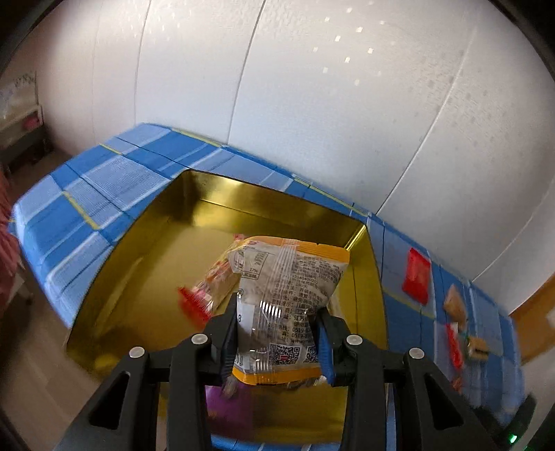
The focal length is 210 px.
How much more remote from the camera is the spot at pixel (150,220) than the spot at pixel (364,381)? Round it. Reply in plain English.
The spot at pixel (150,220) is farther by 17 cm.
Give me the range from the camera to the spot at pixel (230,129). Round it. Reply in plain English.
44 cm, roughly.
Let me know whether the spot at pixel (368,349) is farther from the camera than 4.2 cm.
yes
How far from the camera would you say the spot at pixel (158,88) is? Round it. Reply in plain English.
The spot at pixel (158,88) sits about 41 cm away.
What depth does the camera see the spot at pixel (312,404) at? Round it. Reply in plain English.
I'd estimate 16 cm.
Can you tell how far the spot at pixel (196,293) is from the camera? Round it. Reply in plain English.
Roughly 18 cm from the viewpoint.
